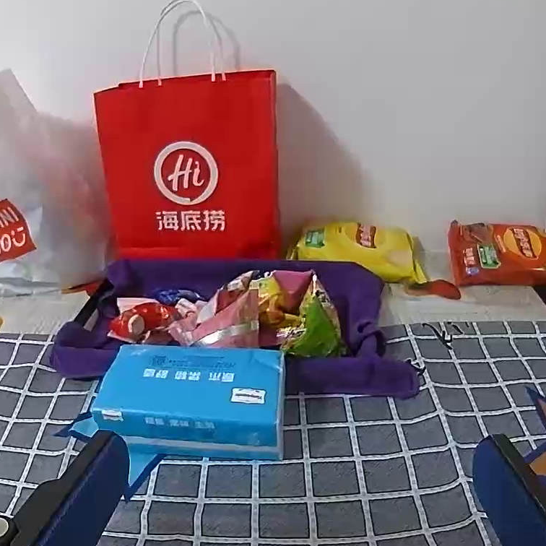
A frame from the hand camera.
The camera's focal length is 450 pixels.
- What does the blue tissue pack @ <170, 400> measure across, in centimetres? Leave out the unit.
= 9.3
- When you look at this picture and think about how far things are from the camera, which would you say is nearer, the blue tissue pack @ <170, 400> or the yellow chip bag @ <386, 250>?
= blue tissue pack
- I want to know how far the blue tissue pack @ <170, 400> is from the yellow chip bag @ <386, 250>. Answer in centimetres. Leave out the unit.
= 38.1
